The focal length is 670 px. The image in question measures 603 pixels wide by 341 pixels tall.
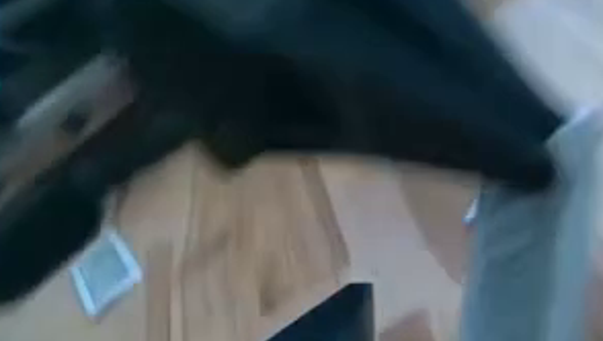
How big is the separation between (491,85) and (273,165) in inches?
10.18

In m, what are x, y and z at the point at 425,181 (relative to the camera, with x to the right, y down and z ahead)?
(0.055, 0.005, 0.287)

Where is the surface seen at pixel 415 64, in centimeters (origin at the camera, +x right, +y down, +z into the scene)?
(2.0, -1.8, 11.5)

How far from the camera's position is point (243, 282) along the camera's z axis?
30.6 centimetres

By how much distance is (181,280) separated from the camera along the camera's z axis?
1.096 ft

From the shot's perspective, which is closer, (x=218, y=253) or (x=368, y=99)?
(x=368, y=99)

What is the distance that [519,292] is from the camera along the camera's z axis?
0.346 ft

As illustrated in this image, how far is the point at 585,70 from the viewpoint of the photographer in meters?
0.28

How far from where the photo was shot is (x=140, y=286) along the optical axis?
0.35 meters

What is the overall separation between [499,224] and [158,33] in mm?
70

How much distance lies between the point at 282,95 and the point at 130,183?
0.32 metres

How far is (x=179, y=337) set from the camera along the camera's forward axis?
11.89 inches

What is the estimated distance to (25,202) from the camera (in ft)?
0.52

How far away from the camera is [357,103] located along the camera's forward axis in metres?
0.12

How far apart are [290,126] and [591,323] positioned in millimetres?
117

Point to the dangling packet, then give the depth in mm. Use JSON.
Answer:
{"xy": [521, 286], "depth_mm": 105}

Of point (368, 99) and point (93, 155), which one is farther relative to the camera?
point (93, 155)

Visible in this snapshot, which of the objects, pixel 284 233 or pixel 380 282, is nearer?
pixel 380 282
